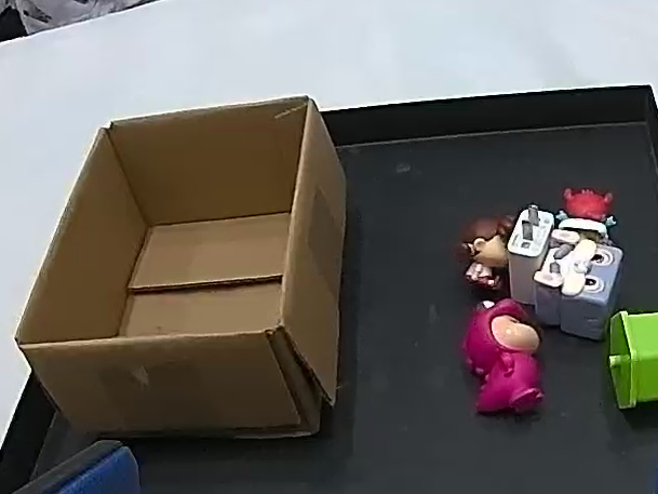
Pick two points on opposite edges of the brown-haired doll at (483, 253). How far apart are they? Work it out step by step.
Real size ~ 4.3 cm
Opposite edges: (479, 289), (488, 218)
Size in the image = sqrt((488 - 479)**2 + (289 - 218)**2) = 72 px
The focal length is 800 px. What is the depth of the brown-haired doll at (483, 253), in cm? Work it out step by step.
Distance from the camera = focal length * real size / size in the image = 800 * 4.3 / 72 = 47.8 cm
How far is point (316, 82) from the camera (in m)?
0.680
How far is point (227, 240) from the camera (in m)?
0.542
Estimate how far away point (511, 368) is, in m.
0.420
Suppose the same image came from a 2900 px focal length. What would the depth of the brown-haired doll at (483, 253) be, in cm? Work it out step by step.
Distance from the camera = focal length * real size / size in the image = 2900 * 4.3 / 72 = 173.2 cm
